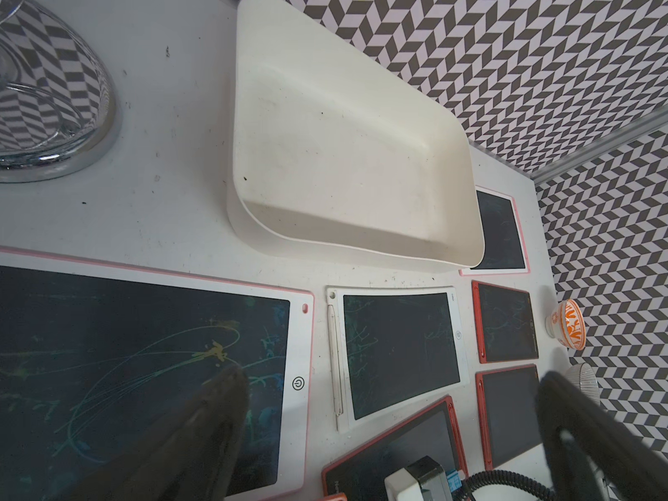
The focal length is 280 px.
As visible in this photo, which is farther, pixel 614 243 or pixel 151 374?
pixel 614 243

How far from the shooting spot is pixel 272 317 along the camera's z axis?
332 millimetres

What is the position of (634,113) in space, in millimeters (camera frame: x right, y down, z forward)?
(706, -303, 591)

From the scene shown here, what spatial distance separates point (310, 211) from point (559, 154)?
0.743 m

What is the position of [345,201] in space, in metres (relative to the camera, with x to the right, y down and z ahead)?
(0.019, -0.068, 0.417)

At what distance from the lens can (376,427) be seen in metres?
0.345

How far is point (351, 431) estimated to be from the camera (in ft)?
1.081

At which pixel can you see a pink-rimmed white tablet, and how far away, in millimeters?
(124, 346), 263 millimeters

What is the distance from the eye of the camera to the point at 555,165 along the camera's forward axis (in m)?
0.745

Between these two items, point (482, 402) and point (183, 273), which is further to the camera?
point (482, 402)

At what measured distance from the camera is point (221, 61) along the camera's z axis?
384 mm

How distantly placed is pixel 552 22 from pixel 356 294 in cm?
50.5

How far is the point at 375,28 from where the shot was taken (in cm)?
41.5

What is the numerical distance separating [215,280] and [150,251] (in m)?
0.063

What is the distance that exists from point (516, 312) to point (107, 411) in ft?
2.264

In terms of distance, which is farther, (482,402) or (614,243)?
(614,243)

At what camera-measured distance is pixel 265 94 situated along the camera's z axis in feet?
1.278

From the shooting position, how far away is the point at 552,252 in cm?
78.2
